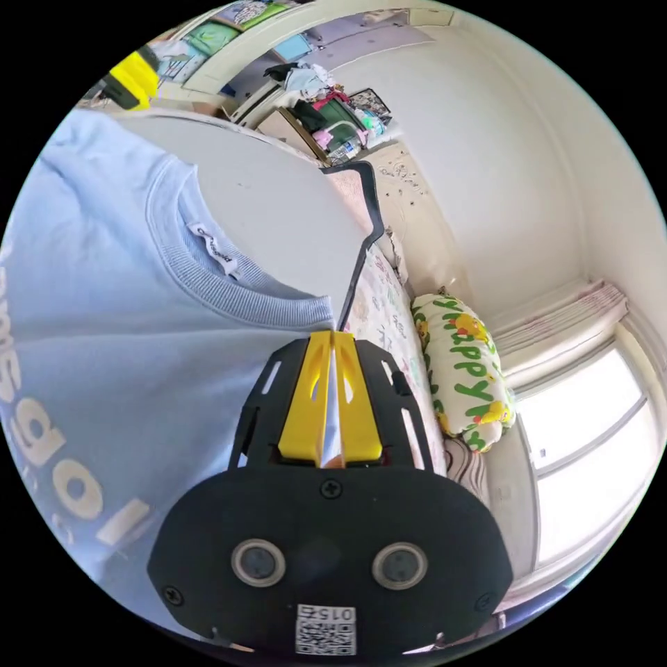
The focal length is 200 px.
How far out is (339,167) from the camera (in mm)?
868

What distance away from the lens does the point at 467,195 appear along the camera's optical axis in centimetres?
124.9

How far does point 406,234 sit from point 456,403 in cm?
138.3

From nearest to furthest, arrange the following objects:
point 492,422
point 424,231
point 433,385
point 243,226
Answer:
1. point 243,226
2. point 492,422
3. point 433,385
4. point 424,231

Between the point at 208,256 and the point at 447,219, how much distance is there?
195.6 centimetres

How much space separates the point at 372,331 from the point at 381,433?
0.454 metres

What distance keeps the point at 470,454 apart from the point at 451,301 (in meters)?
0.996

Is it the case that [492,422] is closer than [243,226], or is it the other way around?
[243,226]

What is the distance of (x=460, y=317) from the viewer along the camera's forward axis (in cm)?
115.6

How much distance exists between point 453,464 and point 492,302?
170.7 cm

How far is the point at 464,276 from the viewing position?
1631 millimetres

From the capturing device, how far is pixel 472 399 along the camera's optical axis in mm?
823

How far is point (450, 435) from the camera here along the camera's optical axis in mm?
910

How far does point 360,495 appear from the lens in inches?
1.67

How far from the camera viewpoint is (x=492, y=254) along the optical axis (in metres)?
1.451

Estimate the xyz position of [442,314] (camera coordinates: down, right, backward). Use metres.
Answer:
(-0.155, 0.730, -1.216)

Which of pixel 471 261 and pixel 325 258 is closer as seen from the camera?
pixel 325 258

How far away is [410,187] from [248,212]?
5.621 ft

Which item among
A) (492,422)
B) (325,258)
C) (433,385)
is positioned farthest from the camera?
(433,385)

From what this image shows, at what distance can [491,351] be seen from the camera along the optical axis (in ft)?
3.345

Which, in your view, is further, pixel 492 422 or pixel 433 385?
pixel 433 385

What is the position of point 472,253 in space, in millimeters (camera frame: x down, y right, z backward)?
(-796, 1316, -1514)

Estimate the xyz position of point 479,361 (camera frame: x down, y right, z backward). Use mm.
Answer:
(137, 820, -931)
